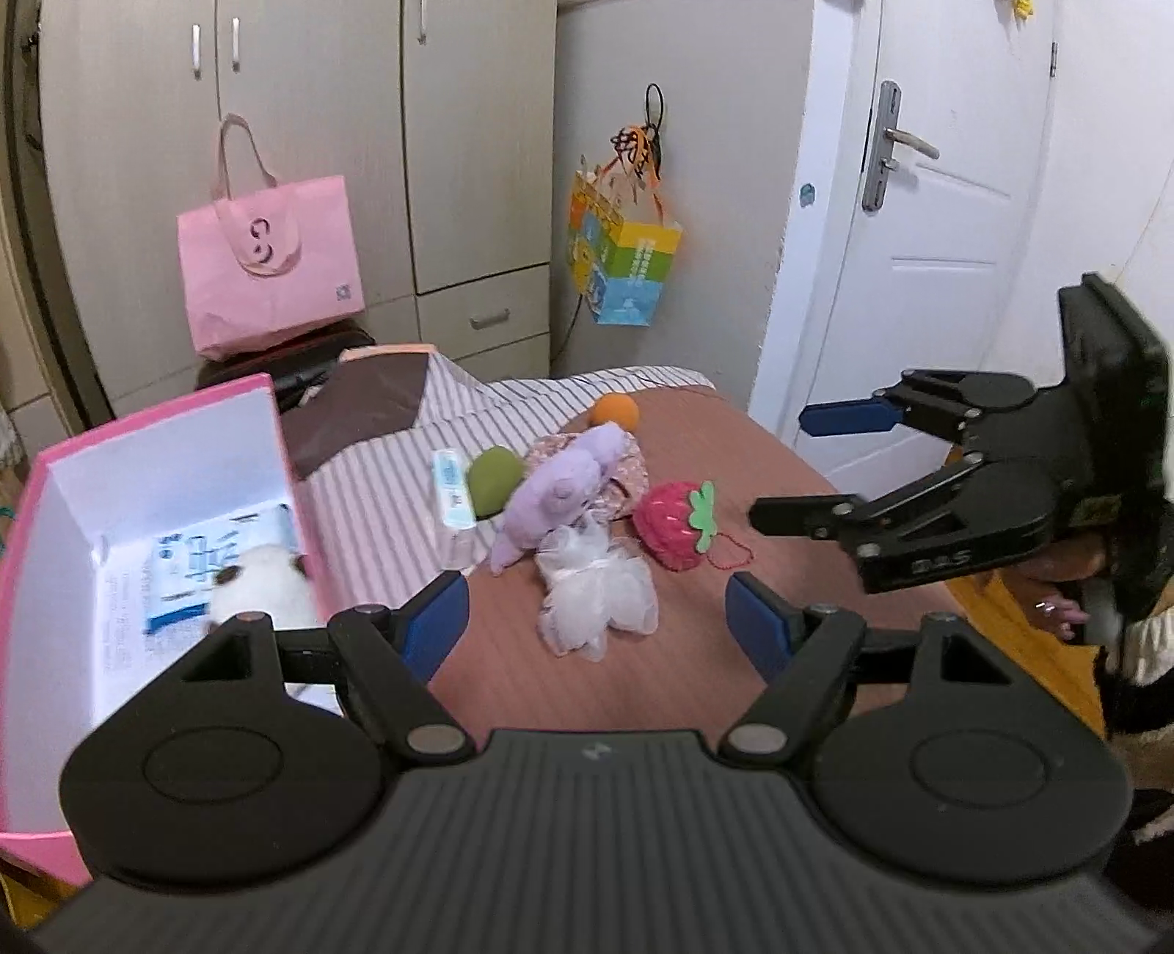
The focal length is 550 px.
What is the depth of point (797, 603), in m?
0.35
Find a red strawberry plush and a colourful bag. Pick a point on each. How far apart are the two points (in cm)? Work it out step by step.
Red strawberry plush: pixel (672, 525), depth: about 35.7 cm
Colourful bag: pixel (624, 265), depth: about 85.6 cm
Difference in the image plane: about 35.4 cm
Depth difference = 85.6 - 35.7 = 49.9 cm
Straight-line distance = sqrt(difference in the image plane^2 + depth difference^2) = sqrt(35.4^2 + 49.9^2) = 61.2 cm
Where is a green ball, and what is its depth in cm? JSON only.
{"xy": [492, 481], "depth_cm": 38.5}
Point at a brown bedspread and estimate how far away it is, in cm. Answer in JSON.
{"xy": [661, 683], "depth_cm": 29.6}
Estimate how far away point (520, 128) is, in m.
1.02
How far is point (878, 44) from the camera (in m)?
0.55
